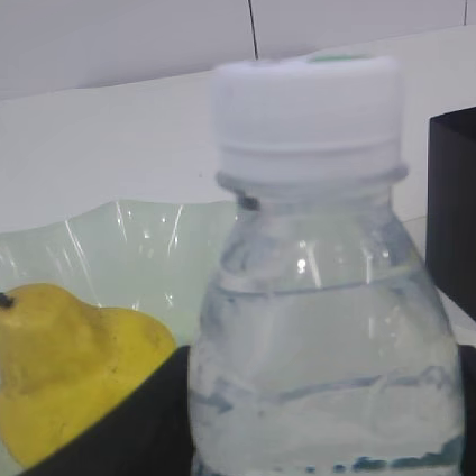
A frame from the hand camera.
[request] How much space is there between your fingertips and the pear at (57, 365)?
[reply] The gap is 4.9 inches.
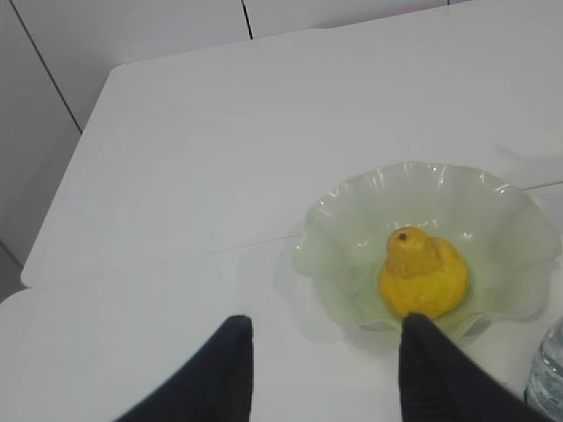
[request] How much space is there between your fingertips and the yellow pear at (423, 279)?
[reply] The gap is 10.7 inches.
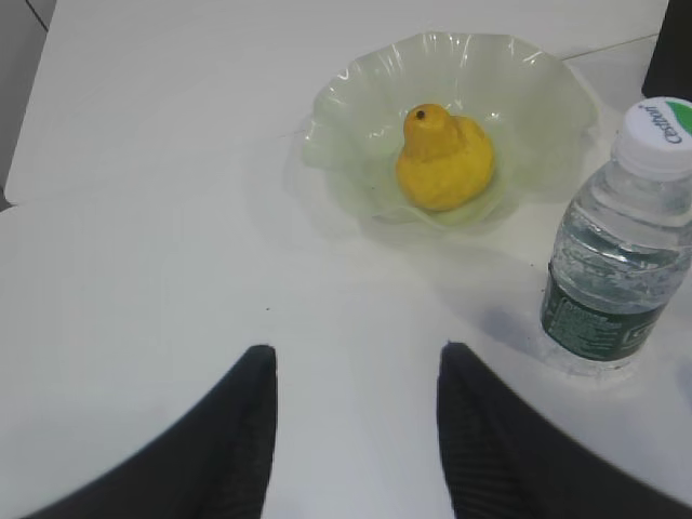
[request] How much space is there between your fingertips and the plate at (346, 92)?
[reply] The gap is 14.9 inches.
